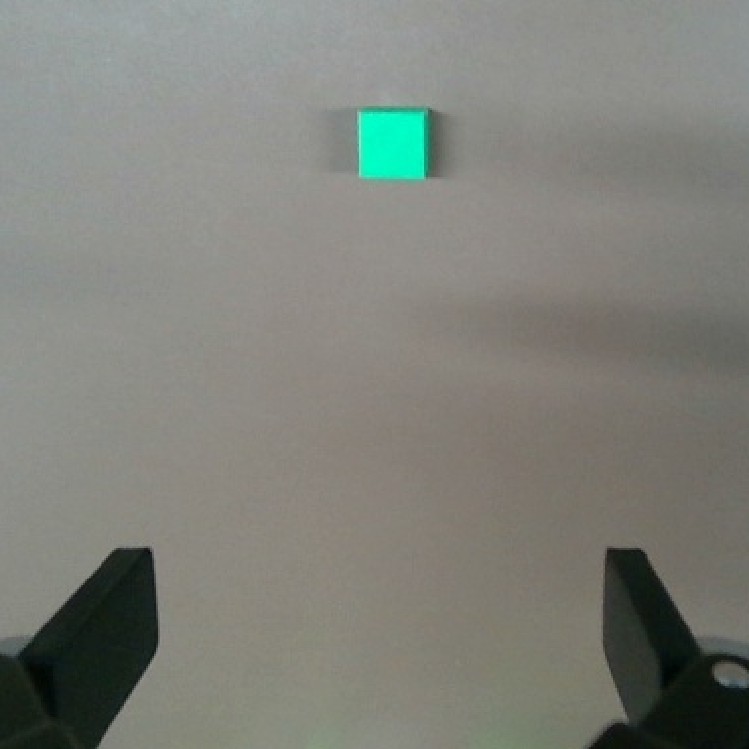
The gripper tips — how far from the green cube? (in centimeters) 27.1 cm.
